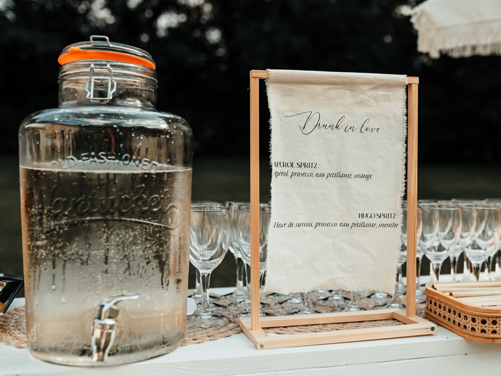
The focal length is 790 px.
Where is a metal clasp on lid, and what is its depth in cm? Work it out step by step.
Position in the image: (98, 79)
Edge pixels: (99, 100), (105, 36)
Size in pixels = √((105 - 99)² + (100 - 36)²) = 64 px
True size ≈ 7.6 cm
Depth = focal length × true size / size in pixels = 790 × 7.6 / 64 = 93.8 cm
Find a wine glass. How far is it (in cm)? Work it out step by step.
Position in the image: (208, 254)
Edge pixels: (208, 327), (209, 205)
Size in pixels = √((209 - 208)² + (327 - 205)²) = 122 px
True size ≈ 17.0 cm
Depth = focal length × true size / size in pixels = 790 × 17.0 / 122 = 110.1 cm
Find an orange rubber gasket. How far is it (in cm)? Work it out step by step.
Position in the image: (102, 55)
Edge pixels: (60, 54), (155, 65)
Size in pixels = √((155 - 60)² + (65 - 54)²) = 96 px
True size ≈ 11.3 cm
Depth = focal length × true size / size in pixels = 790 × 11.3 / 96 = 93.0 cm
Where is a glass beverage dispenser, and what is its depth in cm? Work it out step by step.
Position in the image: (104, 212)
Edge pixels: (104, 363), (106, 38)
Size in pixels = √((106 - 104)² + (363 - 38)²) = 325 px
True size ≈ 38.0 cm
Depth = focal length × true size / size in pixels = 790 × 38.0 / 325 = 92.4 cm
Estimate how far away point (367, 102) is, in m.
1.07
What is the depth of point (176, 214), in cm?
96.2
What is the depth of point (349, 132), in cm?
106.2
